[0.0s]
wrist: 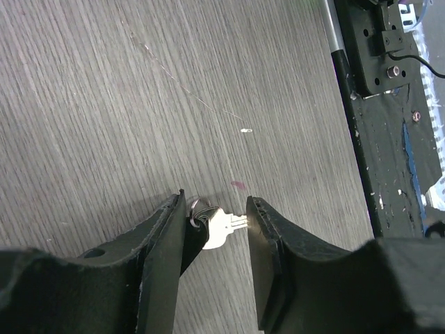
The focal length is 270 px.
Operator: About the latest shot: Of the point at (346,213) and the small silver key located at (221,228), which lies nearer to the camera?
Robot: The small silver key located at (221,228).
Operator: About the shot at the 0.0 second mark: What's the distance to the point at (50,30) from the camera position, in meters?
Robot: 0.129 m.
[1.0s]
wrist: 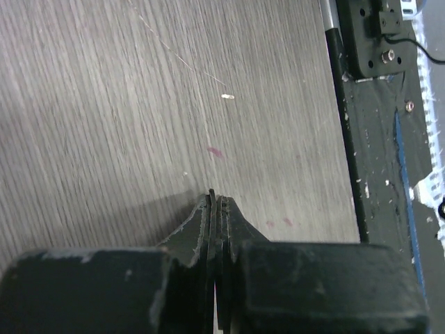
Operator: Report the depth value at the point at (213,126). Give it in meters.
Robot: 0.164 m.
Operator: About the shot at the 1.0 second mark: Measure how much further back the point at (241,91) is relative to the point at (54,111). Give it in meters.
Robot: 0.046 m.
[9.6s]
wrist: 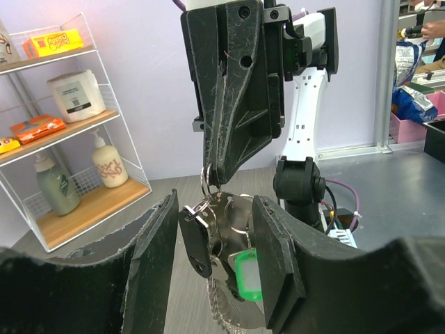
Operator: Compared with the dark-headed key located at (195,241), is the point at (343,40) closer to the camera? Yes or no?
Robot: No.
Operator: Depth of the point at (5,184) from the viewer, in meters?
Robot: 0.664 m.
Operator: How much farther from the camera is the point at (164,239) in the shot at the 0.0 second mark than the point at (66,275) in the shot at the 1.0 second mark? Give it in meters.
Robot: 0.055 m.
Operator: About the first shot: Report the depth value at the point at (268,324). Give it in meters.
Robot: 0.088 m.
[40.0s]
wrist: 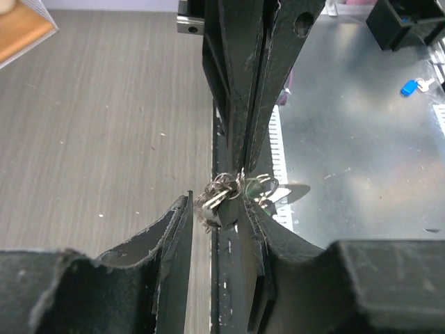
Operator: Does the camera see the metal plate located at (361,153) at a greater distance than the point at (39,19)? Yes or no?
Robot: No.
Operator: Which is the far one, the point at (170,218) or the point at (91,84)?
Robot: The point at (91,84).
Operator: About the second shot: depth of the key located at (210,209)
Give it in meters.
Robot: 0.117 m.
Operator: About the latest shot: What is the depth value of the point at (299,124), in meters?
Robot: 0.552 m.
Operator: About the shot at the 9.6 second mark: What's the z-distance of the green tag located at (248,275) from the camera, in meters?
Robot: 0.153 m.
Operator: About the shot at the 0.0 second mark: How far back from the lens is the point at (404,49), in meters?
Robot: 0.243 m.
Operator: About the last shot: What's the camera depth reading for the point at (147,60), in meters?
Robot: 0.609 m.
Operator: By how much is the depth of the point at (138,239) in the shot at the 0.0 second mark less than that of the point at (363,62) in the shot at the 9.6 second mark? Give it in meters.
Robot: 0.598 m.
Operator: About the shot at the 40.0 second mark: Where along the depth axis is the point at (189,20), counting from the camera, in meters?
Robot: 0.164 m.
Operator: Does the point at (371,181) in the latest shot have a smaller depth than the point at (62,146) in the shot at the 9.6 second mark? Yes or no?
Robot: Yes.
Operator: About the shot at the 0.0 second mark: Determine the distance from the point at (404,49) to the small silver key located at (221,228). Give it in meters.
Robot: 0.231 m.
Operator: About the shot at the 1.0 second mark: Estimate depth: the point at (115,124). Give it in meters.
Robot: 0.139 m.
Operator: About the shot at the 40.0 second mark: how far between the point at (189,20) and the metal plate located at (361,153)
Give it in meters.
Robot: 0.470 m.
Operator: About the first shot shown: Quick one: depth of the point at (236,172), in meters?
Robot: 0.173 m.
